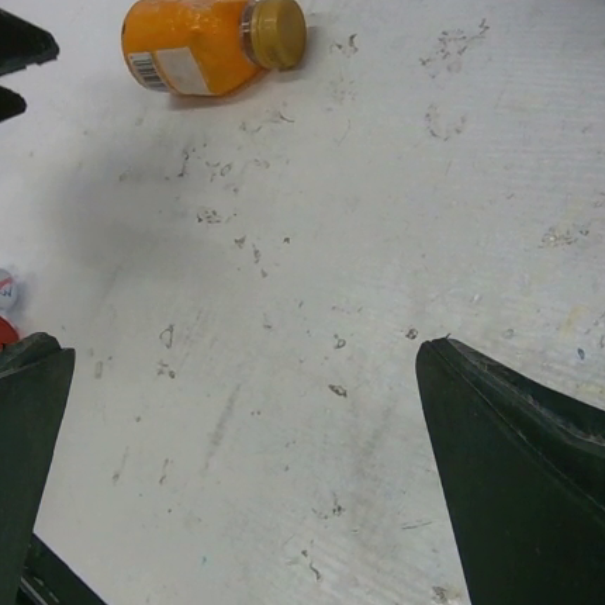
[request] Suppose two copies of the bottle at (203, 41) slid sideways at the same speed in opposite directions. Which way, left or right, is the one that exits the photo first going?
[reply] Left.
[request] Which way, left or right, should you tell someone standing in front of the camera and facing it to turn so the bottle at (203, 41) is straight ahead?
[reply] Right.
